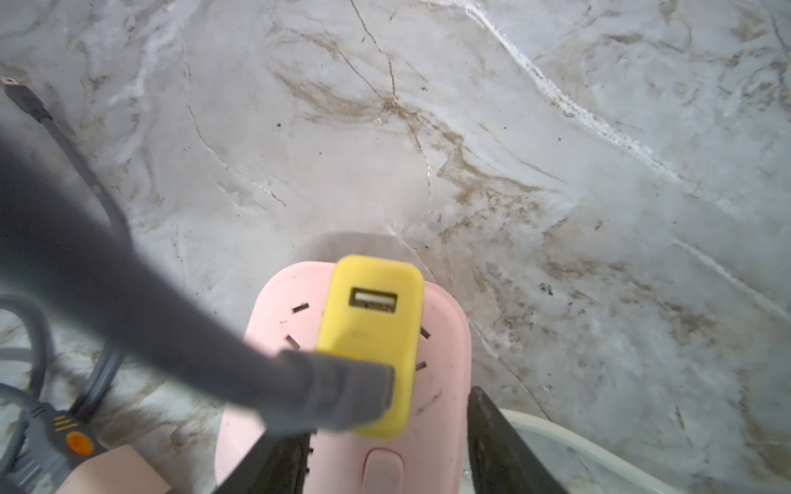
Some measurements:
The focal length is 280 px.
Direction to move the gripper sideways, away from the pink power strip located at column 277, row 325: right.
The vertical direction in the image that takes the gripper away from the yellow USB charger located at column 371, row 333 is down.
Judged by distance to the camera, the pink power strip located at column 277, row 325 versus the yellow USB charger located at column 371, row 333 is farther.
